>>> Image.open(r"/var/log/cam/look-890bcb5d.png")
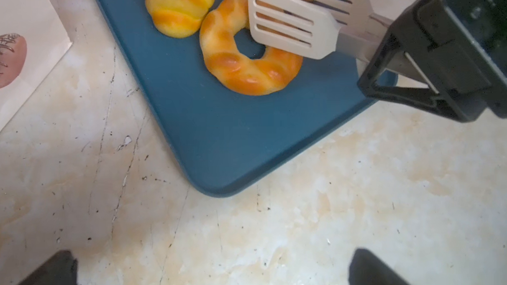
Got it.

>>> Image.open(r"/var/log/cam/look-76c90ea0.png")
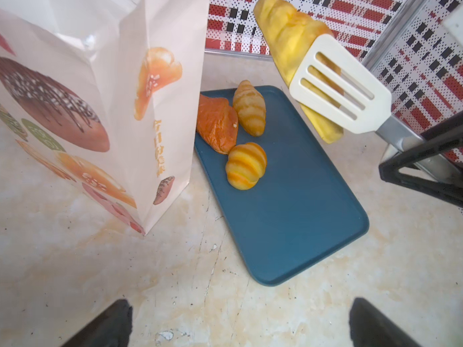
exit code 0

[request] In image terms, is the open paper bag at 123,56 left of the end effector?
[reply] Yes.
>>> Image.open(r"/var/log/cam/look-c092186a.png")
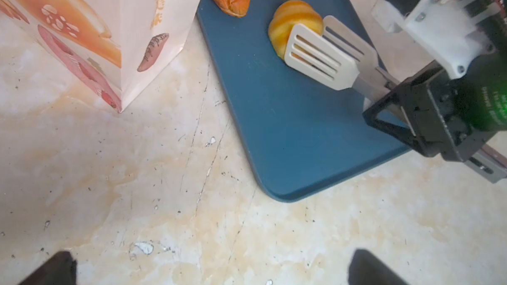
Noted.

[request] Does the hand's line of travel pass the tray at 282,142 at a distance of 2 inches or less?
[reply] No.
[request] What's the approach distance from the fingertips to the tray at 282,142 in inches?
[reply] 9
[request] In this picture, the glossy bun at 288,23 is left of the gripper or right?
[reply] right
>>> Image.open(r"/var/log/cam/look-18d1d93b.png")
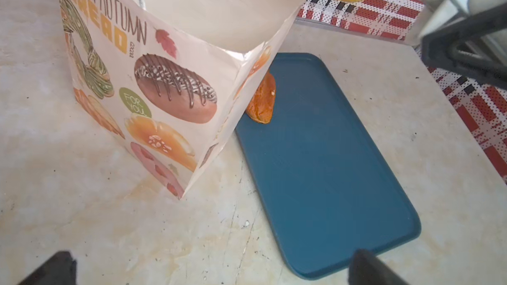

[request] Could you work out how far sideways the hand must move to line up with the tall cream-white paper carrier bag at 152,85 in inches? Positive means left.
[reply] +2
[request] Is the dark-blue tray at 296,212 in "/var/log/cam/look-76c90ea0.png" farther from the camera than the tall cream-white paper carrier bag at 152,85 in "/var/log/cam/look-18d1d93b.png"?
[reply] Yes.
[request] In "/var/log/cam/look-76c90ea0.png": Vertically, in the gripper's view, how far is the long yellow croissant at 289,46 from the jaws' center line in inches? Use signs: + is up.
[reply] +4
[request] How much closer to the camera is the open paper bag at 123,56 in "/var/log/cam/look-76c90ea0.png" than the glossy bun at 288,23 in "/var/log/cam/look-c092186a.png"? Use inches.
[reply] 9
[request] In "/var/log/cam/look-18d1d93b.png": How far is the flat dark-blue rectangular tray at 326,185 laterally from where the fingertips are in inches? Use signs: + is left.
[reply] -7
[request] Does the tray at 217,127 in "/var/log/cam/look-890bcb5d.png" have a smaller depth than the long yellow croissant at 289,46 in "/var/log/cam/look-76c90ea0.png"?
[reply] No.
